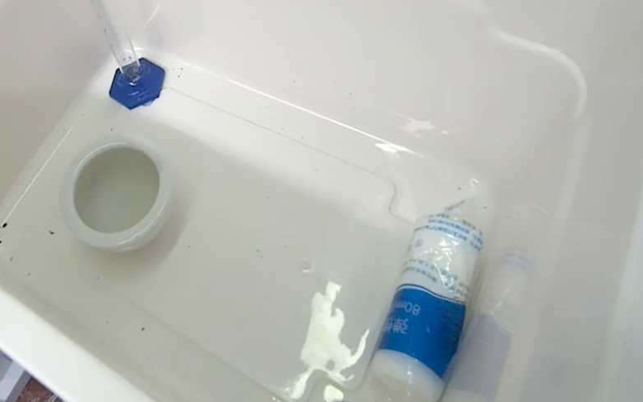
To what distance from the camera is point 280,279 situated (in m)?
0.34

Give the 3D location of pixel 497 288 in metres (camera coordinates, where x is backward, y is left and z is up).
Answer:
(-0.293, -0.074, -0.034)

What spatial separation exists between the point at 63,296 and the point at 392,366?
0.19 metres

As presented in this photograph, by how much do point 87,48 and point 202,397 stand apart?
0.23 metres

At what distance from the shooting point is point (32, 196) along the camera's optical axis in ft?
1.16

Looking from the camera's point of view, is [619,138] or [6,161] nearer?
[619,138]

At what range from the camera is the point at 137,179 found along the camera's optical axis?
0.33 metres

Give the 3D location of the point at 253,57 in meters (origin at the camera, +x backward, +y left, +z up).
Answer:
(-0.368, 0.046, 0.089)

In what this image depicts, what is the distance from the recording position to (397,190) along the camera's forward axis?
0.36 metres

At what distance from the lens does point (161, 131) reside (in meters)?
0.38

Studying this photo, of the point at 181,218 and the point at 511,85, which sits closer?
the point at 511,85

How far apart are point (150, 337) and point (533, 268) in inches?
7.78

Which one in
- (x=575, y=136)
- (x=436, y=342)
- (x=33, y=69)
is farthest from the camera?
(x=33, y=69)

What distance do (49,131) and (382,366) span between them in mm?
252

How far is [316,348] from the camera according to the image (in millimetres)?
326

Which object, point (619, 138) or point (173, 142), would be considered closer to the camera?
point (619, 138)

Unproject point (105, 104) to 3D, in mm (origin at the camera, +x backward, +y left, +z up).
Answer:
(-385, 158, 65)

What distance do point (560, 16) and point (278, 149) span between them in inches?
6.78

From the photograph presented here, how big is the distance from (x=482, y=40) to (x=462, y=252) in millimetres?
100

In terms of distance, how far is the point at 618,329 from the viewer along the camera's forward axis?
0.16 metres

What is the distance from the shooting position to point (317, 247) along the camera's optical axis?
0.35 meters

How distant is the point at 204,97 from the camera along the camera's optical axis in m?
0.39

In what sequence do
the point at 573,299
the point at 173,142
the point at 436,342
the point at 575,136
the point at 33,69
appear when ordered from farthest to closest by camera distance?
the point at 173,142
the point at 33,69
the point at 436,342
the point at 575,136
the point at 573,299
